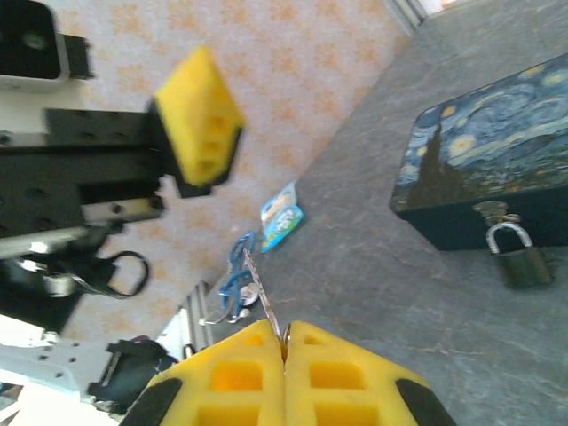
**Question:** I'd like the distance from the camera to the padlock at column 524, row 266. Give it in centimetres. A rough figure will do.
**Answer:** about 25 cm

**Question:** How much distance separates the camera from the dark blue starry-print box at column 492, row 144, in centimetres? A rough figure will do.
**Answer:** about 27 cm

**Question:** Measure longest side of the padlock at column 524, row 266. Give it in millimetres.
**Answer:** about 51 mm

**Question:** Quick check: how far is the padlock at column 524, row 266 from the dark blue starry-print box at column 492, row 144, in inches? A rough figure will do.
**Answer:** about 4 in

